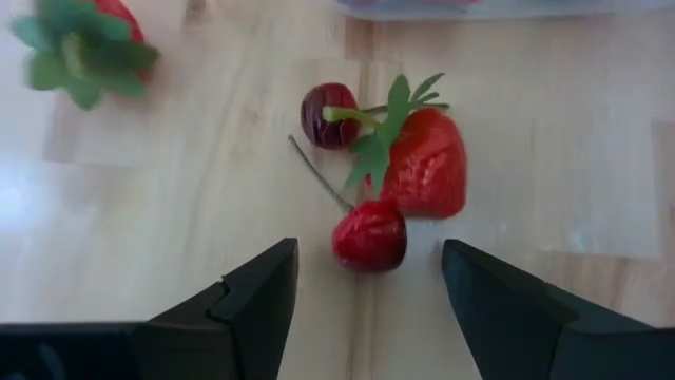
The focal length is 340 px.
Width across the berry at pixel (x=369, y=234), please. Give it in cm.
Best guess: 2.2 cm.
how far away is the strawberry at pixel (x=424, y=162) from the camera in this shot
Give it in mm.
The depth is 94 mm.
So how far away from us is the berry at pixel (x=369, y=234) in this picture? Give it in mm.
Estimated at 100 mm.
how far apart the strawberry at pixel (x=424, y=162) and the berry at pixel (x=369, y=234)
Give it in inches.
Roughly 1.0 in.
